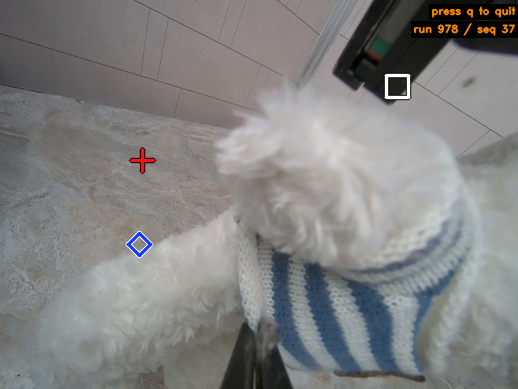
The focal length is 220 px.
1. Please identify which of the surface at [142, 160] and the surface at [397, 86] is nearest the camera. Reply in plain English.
The surface at [397, 86].
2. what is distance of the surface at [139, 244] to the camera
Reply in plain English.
I'd say 27.7 centimeters.
